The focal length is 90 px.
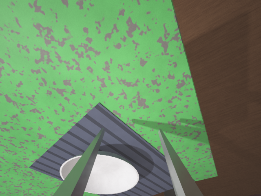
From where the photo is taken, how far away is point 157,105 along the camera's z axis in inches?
5.76

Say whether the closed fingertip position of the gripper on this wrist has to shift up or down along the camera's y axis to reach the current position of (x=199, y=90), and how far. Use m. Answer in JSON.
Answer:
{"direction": "up", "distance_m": 0.131}

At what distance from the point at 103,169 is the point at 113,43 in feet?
0.87

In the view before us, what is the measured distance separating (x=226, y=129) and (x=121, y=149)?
77.00 inches

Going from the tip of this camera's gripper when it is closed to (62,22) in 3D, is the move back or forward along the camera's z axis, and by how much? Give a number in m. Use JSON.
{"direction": "back", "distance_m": 0.025}

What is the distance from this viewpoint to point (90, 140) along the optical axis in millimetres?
181

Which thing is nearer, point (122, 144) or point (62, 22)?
point (62, 22)

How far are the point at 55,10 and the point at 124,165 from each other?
27.8 centimetres

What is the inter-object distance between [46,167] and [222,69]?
5.008 ft

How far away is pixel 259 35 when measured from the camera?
866mm

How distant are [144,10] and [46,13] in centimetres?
10.2

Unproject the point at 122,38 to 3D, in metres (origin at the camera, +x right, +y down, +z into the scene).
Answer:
(-0.010, -0.069, 0.105)

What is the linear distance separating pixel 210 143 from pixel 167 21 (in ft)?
7.02

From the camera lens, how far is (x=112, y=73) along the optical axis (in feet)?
0.40

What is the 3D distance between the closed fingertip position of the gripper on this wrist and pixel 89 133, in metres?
0.09

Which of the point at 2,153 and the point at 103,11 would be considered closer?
the point at 103,11

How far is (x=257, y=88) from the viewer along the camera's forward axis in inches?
43.63

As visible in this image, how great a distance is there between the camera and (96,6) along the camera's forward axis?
3.66 inches

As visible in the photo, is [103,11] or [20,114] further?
[20,114]

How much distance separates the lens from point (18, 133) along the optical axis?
17.4 centimetres

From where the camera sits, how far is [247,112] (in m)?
1.26

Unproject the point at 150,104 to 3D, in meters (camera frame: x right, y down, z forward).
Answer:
(0.032, 0.010, 0.145)

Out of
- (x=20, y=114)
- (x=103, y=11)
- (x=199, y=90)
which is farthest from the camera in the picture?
(x=199, y=90)

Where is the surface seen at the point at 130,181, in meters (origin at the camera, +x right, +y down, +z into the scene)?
(0.000, 0.193, 0.210)

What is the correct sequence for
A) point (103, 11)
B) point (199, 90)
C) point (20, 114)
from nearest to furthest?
point (103, 11)
point (20, 114)
point (199, 90)

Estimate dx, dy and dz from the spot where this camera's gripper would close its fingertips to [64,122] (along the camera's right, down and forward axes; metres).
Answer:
(-0.118, 0.000, 0.038)

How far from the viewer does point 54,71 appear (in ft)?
0.40
